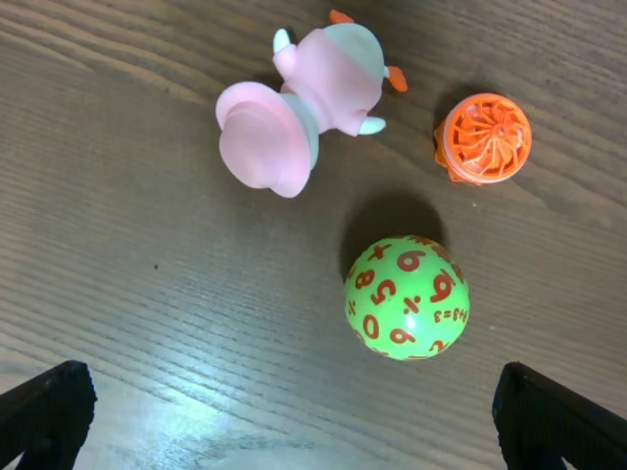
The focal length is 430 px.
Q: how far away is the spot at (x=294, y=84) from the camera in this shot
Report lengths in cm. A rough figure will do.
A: 23 centimeters.
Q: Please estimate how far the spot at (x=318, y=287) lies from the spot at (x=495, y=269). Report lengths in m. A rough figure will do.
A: 0.11 meters.
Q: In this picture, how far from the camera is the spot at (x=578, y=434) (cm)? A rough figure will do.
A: 7 centimeters.
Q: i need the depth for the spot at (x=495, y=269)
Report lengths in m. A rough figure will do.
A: 0.28 meters.
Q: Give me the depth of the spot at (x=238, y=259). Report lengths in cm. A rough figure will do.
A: 26 centimeters.
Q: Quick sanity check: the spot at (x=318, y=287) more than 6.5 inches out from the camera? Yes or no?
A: Yes.
